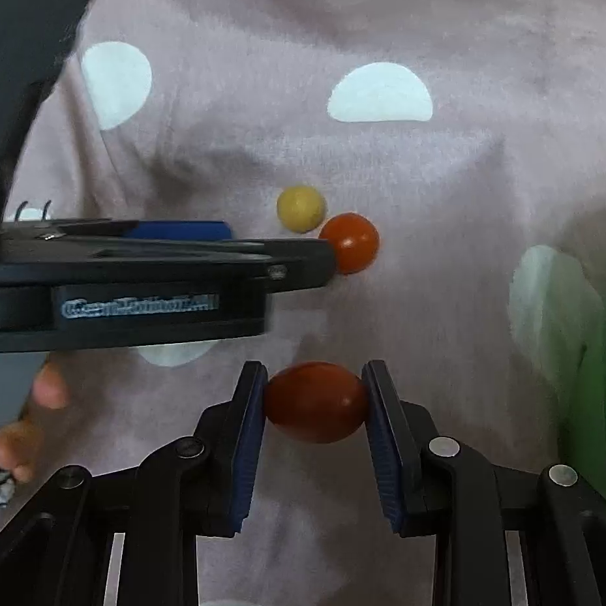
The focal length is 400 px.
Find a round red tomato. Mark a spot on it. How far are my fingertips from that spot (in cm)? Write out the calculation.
Where the fingertips would meet: at (317, 378), depth ≈ 12.9 cm
Round red tomato: at (354, 237), depth ≈ 18.6 cm
Forward = object depth - fingertip depth = 18.6 - 12.9 = 5.7 cm
Right of the fingertips ≈ 1.7 cm
Down from the fingertips ≈ -5.1 cm
Distance = √(forward² + right² + down²) = √(5.7² + 1.7² + (-5.1)²) = 7.8 cm
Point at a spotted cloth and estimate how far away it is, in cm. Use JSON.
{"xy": [463, 29], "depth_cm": 21.8}
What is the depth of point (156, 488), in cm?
6.4
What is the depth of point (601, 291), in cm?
14.1
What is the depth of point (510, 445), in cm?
10.6
